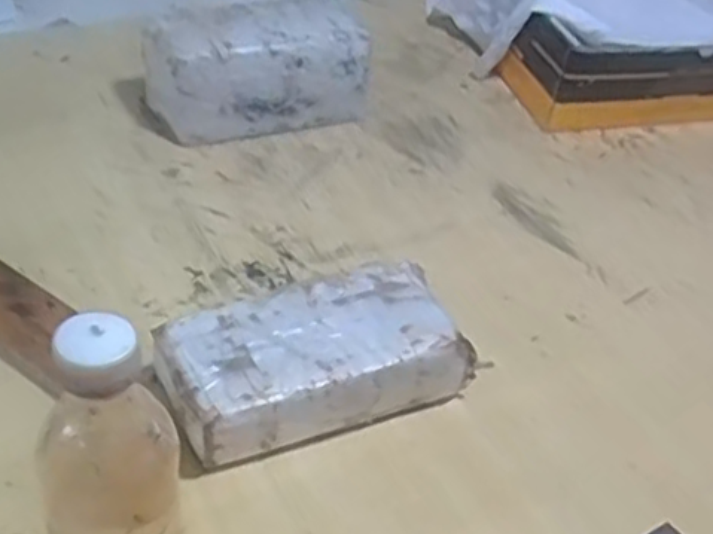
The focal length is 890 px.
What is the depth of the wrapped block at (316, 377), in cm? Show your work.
Endpoints: (169, 404), (451, 318)
Actual span ≈ 21.5 cm
Apparent span = √((451 - 169)² + (404 - 318)²) = 295 px
Distance from the camera = focal length · actual span / apparent span = 890 · 21.5 / 295 = 64.9 cm
